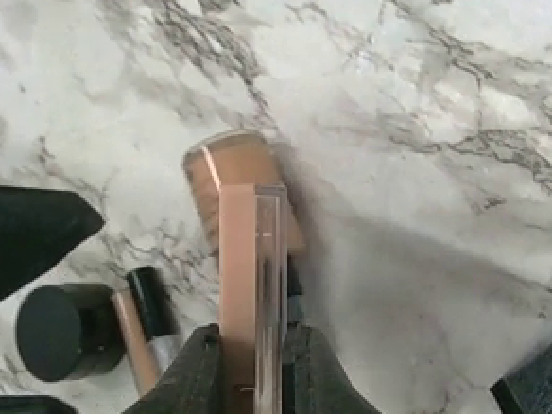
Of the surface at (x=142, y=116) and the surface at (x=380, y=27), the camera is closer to the surface at (x=380, y=27).
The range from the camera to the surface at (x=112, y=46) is 37.4 centimetres.
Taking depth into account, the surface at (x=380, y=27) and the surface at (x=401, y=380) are 14.0 centimetres apart.
